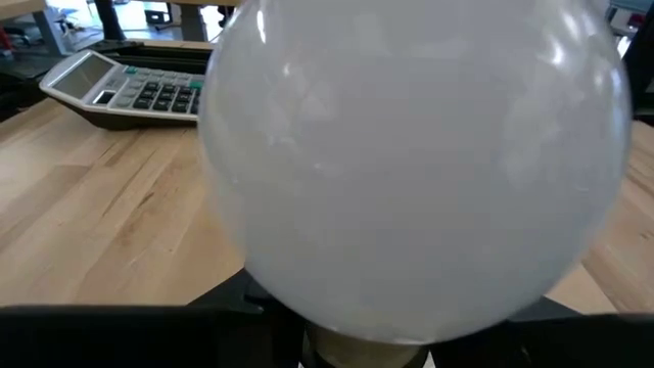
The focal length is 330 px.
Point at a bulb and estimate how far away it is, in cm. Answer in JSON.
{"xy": [414, 122], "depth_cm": 4.8}
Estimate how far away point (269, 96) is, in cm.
5.4
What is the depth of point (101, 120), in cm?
23.0
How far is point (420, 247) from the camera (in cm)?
5.1
